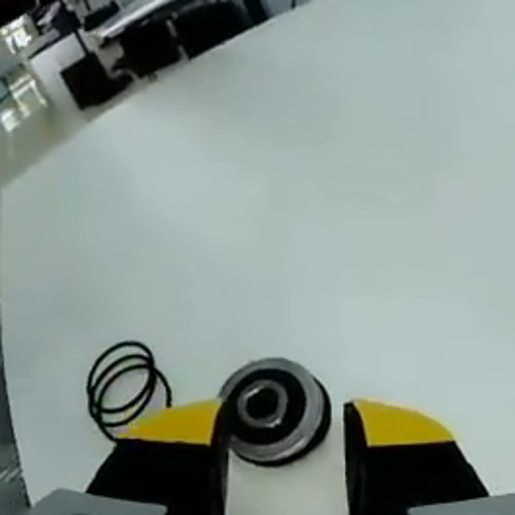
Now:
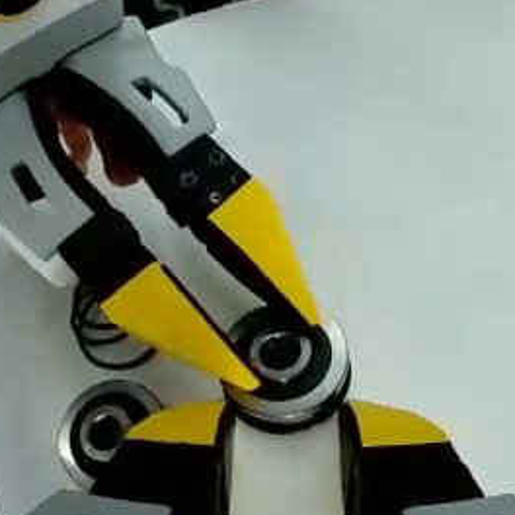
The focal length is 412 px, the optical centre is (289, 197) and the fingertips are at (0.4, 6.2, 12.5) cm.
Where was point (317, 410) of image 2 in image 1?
[305, 442]
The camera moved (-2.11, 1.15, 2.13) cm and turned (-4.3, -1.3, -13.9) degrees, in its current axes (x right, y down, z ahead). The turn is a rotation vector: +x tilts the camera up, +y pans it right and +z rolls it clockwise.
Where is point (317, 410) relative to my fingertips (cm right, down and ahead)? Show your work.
In image 1: (305, 442)
Lens distortion: too large to triangulate
Depth ≈ 11.3 cm
Right of the camera ≈ 0.8 cm
Down from the camera ≈ 6.5 cm
From the fingertips = (right, down, depth) - fingertips = (0.8, 6.5, 11.3) - (0.4, 6.2, 12.5) = (0.4, 0.3, -1.2) cm
Between the fingers? yes
